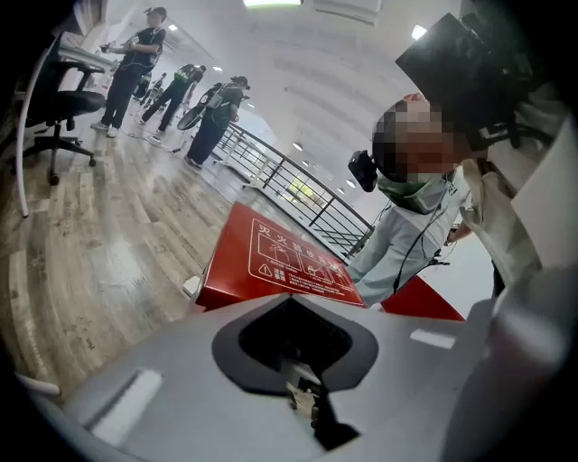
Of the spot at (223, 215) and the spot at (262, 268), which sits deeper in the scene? spot at (223, 215)
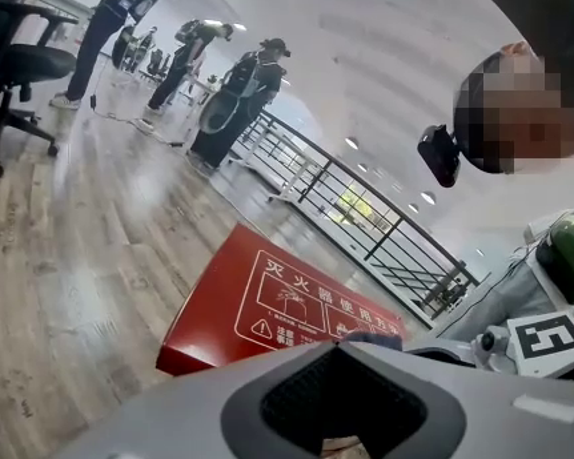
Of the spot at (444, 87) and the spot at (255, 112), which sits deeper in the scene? spot at (444, 87)
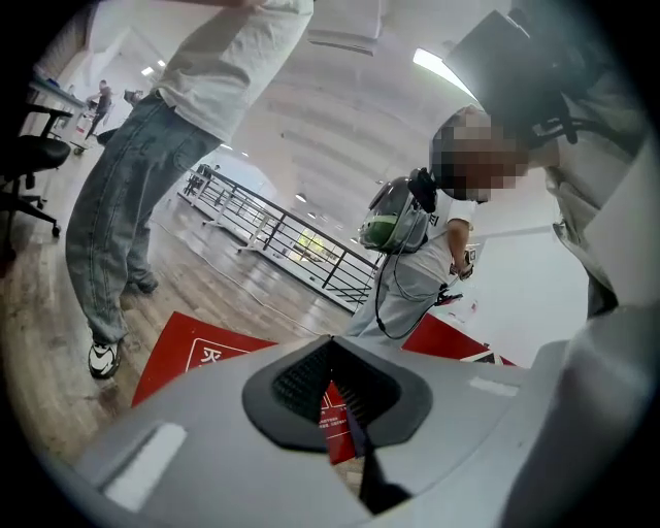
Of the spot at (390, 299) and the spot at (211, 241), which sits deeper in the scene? spot at (211, 241)
